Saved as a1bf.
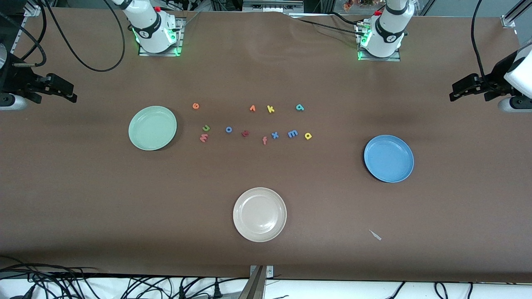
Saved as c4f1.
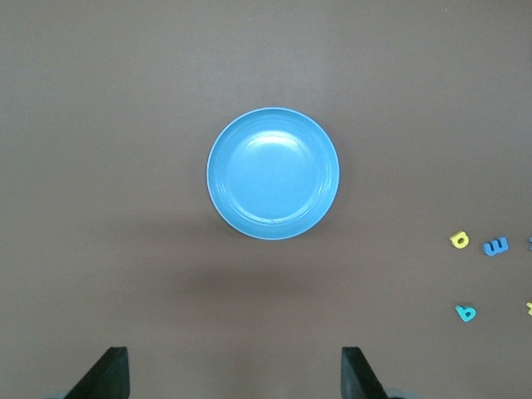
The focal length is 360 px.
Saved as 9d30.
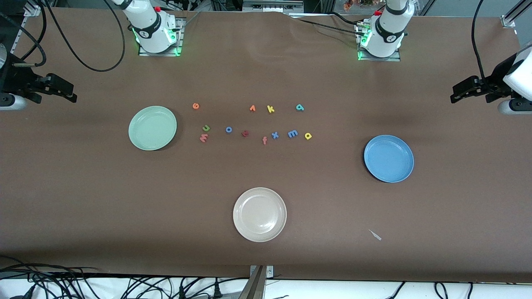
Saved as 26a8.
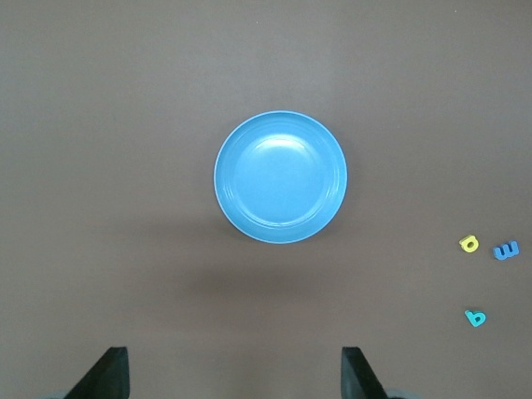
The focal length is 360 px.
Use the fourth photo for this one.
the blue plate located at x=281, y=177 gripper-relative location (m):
right 0.044, up 0.090, forward 0.399
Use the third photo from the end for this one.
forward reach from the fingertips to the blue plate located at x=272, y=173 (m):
0.401
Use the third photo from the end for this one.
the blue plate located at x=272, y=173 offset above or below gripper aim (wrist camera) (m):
up 0.096
